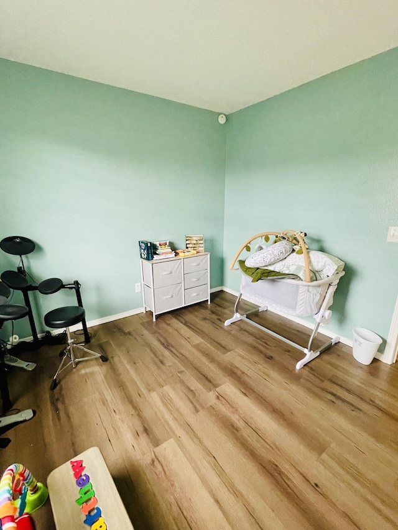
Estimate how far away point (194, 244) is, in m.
3.131
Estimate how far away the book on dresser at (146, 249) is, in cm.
272.5
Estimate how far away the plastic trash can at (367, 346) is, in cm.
203.7
